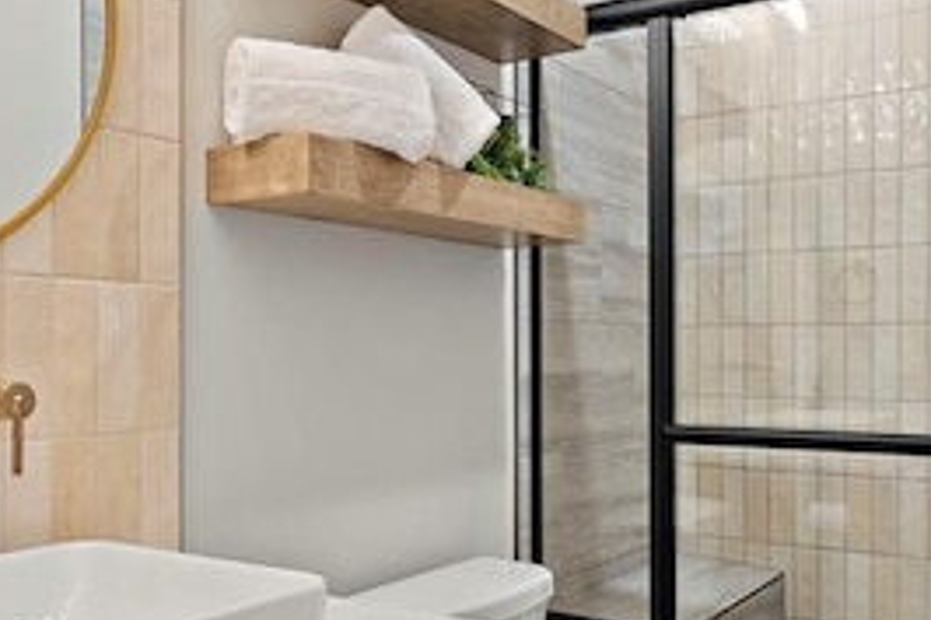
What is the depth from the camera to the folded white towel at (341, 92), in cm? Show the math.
Opposite edges: (222, 89), (434, 111)
Physical size across the line of sight ≈ 28.7 cm
Size in pixels = √((434 - 222)² + (111 - 89)²) = 213 px
Focal length ≈ 1100 px
Depth = focal length × physical size / size in pixels = 1100 × 28.7 / 213 = 148.2 cm
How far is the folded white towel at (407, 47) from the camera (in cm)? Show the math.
Opposite edges: (361, 16), (479, 154)
Physical size across the line of sight ≈ 27.5 cm
Size in pixels = √((479 - 361)² + (154 - 16)²) = 182 px
Depth = focal length × physical size / size in pixels = 1100 × 27.5 / 182 = 166.2 cm
